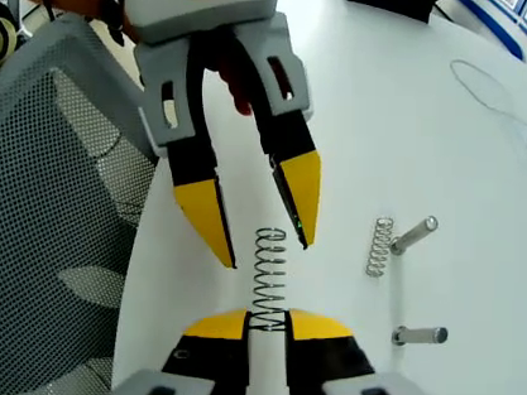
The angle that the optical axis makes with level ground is 63 deg.
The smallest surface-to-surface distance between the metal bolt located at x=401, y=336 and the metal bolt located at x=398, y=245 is 6 cm.
